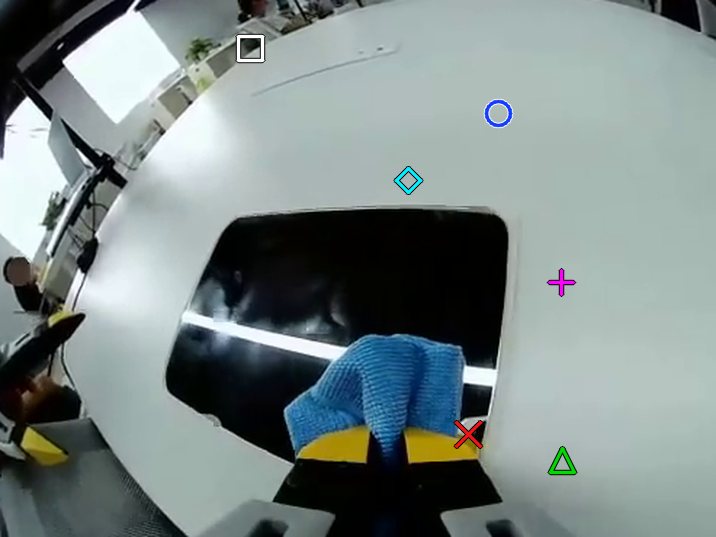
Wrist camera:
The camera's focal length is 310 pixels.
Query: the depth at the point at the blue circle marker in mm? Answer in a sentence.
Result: In this image, the depth of the point at the blue circle marker is roughly 219 millimetres.
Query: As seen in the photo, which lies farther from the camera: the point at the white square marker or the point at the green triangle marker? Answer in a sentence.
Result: Ranking the point at the white square marker and the point at the green triangle marker by depth, the farther comes out as the point at the white square marker.
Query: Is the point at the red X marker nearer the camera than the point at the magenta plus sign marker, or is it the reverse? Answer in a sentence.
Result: The nearer to the camera, of the point at the red X marker and the point at the magenta plus sign marker, is the point at the red X marker.
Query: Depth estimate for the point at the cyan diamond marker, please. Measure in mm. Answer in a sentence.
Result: The point at the cyan diamond marker has a depth from the camera of 211 millimetres.
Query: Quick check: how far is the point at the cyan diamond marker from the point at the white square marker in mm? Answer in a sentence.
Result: The actual distance between the point at the cyan diamond marker and the point at the white square marker is close to 4461 millimetres.
